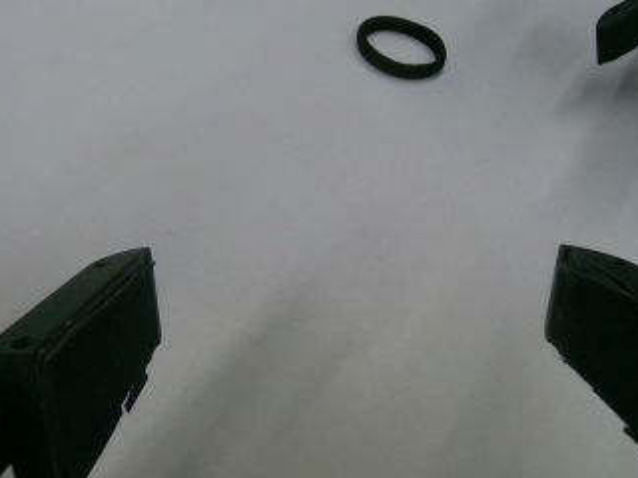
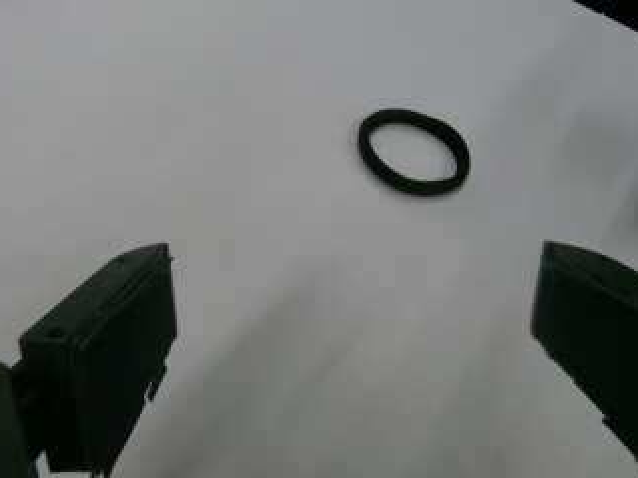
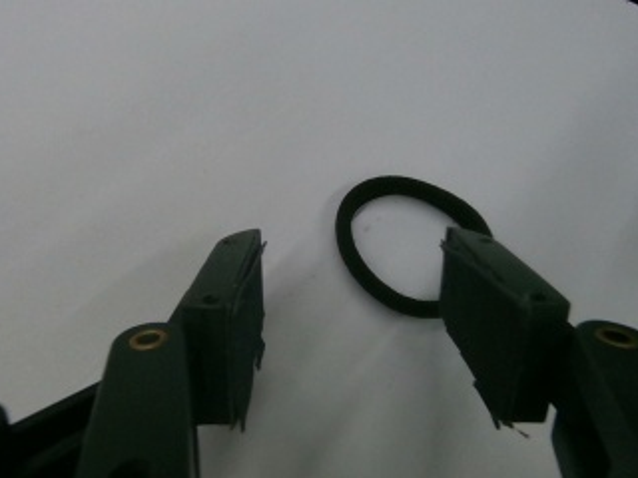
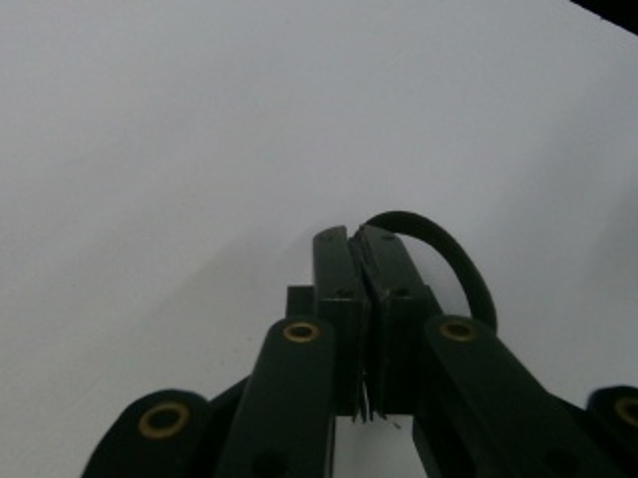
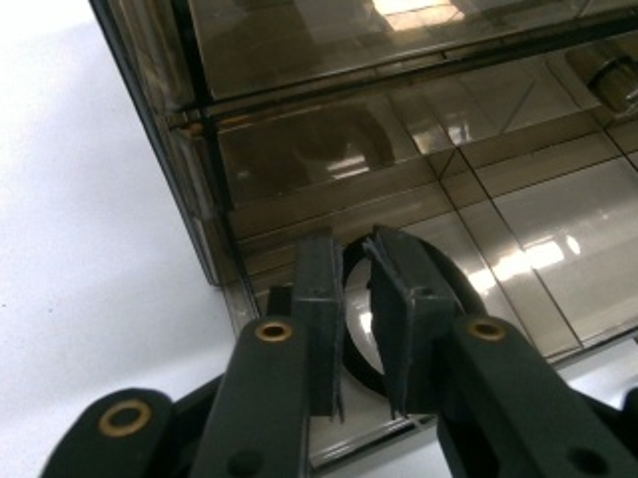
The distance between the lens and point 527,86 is 3.9 inches.
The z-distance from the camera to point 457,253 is 5.5 inches.
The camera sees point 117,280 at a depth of 4.9 inches.
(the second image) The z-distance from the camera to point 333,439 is 5.2 inches.
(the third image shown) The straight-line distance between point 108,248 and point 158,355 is 2.8 inches.
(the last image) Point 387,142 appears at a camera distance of 3.8 inches.
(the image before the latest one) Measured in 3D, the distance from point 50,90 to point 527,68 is 7.7 inches.
